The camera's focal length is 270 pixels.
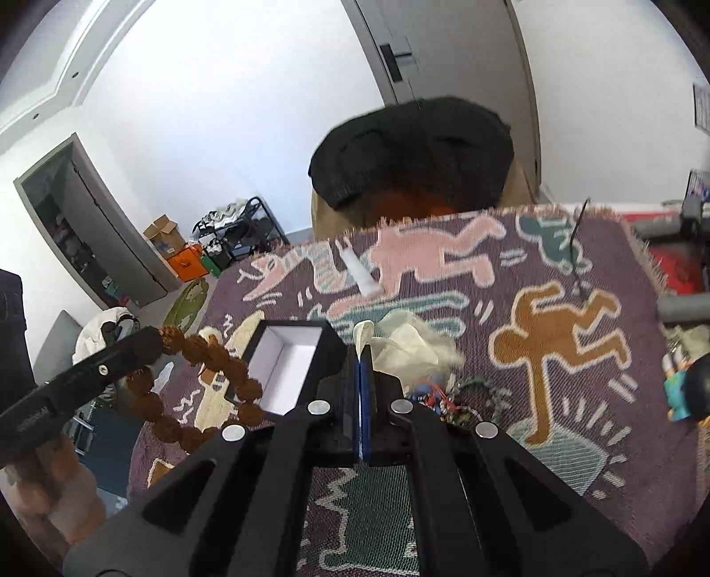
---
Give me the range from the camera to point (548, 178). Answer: 1264 millimetres
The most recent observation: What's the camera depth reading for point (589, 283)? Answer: 253 millimetres
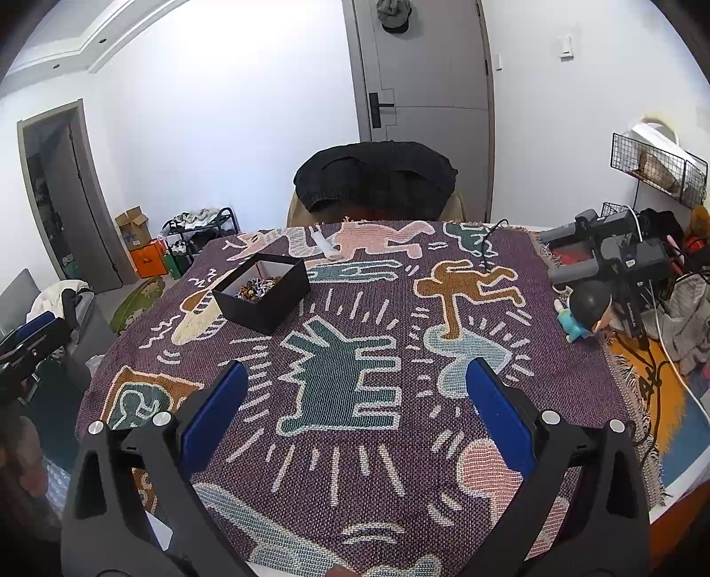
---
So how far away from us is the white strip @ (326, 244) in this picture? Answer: 562 millimetres
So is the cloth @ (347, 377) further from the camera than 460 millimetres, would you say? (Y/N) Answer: N
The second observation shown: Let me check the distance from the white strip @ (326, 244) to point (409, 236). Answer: 174 millimetres
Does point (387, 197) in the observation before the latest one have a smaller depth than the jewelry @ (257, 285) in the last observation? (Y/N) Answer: N
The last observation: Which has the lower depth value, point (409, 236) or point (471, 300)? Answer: Point (471, 300)
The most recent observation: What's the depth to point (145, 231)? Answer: 2013 millimetres
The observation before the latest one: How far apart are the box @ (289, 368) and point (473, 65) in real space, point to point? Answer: 1615 millimetres
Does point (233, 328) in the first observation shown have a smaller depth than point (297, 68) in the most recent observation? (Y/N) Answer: Y
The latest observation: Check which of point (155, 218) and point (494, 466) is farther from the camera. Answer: Point (155, 218)
